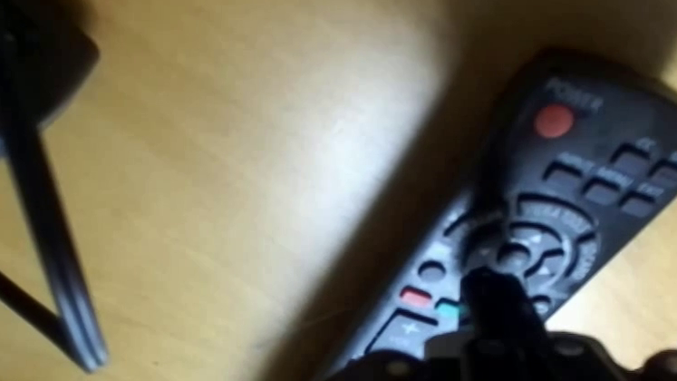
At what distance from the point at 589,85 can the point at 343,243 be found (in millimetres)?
87

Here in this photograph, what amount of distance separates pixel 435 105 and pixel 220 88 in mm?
52

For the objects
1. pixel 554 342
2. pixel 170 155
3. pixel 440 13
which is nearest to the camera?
pixel 554 342

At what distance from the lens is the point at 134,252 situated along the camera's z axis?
0.649ft

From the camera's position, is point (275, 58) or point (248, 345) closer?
point (275, 58)

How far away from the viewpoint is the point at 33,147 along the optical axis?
0.289 ft

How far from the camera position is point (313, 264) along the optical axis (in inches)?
7.87

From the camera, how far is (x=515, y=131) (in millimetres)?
138

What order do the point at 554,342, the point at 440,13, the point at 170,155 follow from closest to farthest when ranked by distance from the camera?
the point at 554,342, the point at 440,13, the point at 170,155

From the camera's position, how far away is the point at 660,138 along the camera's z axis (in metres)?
0.138

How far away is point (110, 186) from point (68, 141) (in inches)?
0.64

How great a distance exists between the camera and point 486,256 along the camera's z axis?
159 mm

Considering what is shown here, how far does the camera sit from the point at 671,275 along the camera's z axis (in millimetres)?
202

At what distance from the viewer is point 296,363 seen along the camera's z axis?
0.234m

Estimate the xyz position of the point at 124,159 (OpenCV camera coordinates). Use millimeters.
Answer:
(-55, -8, 175)

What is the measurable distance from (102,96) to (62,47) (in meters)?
0.025

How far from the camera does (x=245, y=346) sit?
227mm

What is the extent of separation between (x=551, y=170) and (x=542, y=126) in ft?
0.036

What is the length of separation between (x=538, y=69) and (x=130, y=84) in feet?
0.306

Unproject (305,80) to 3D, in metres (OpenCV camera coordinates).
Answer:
(-0.008, -0.026, 0.160)

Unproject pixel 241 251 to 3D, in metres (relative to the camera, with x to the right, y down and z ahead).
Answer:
(-0.029, 0.018, 0.197)

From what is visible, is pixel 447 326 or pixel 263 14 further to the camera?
pixel 447 326

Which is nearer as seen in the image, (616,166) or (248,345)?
(616,166)
